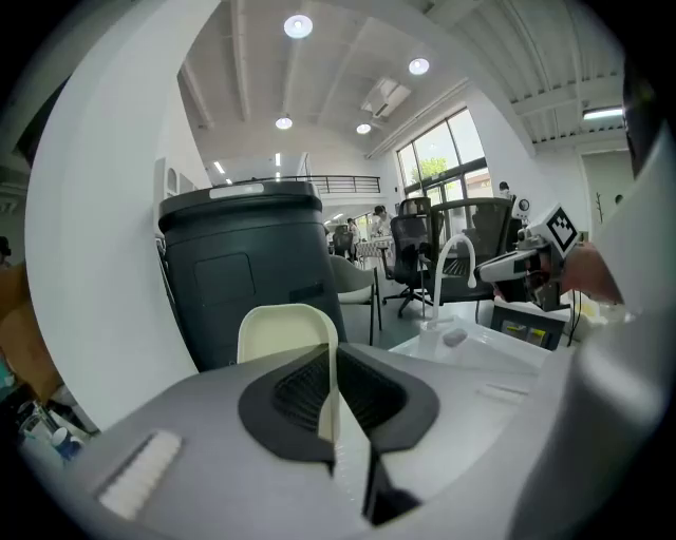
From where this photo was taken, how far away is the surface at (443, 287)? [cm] 85.4
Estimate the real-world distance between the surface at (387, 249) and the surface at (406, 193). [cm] 578.8
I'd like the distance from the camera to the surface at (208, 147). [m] 3.941
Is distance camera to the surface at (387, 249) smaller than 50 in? Nope
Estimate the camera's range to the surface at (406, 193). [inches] 239.7
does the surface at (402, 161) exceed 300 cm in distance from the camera Yep
